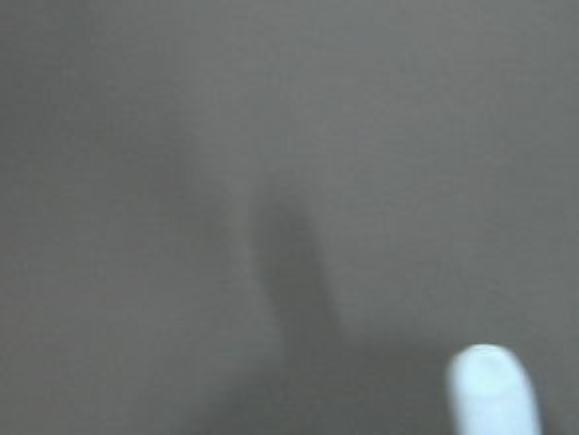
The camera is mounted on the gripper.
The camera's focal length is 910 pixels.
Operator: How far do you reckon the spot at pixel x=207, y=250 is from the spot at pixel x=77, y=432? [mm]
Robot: 59 mm
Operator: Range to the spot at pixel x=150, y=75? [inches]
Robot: 10.1 in
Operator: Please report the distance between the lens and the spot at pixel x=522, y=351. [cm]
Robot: 27.9 cm
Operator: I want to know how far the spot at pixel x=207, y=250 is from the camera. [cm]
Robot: 26.1 cm
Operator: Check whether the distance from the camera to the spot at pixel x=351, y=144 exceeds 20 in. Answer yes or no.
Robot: no
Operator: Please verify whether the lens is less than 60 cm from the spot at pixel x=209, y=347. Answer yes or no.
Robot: yes
